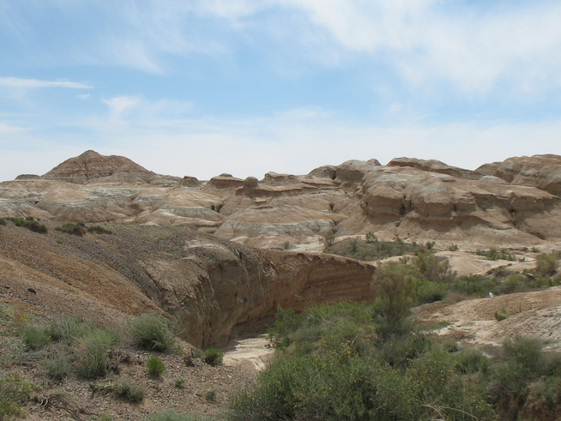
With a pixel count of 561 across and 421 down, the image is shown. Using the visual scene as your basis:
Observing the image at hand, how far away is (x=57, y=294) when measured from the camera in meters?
16.9

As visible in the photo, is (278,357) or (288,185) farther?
(288,185)

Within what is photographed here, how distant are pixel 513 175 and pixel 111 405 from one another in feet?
225

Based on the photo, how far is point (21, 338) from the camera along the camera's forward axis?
11518 mm

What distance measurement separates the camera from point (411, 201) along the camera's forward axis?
2273 inches

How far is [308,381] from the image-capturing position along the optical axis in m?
7.43

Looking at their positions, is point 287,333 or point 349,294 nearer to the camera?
point 287,333

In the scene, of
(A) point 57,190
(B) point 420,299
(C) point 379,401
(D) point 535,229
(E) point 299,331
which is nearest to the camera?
(C) point 379,401

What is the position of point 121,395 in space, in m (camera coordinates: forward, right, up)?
(9.32, -2.31, -2.70)

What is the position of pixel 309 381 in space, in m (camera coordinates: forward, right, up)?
(7.40, 0.34, -1.99)

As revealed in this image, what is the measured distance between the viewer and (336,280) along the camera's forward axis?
110ft

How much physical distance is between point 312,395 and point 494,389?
889 centimetres

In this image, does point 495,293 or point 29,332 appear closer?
point 29,332

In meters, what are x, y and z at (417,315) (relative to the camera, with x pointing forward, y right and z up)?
(22.45, 4.87, -3.73)

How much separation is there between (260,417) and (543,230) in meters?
53.4

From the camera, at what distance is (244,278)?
29.0 meters

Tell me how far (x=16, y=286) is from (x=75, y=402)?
844cm

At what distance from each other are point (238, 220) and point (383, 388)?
172 ft

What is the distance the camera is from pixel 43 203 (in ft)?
206

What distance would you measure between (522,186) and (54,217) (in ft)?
145

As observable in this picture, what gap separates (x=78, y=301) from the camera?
55.3 ft

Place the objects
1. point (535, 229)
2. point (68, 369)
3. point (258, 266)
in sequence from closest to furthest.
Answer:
point (68, 369), point (258, 266), point (535, 229)

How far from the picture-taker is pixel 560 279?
27721 millimetres
